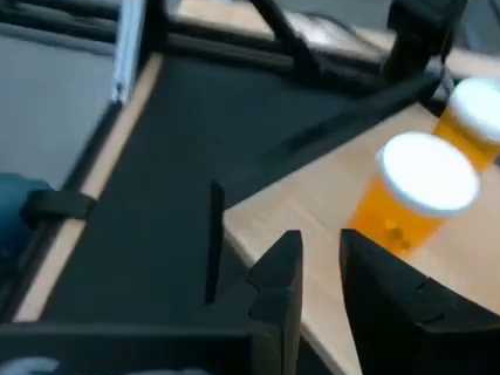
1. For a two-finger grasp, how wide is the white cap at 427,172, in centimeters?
It's about 4.5 cm across.
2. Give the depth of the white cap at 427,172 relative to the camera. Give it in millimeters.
171 mm, roughly.
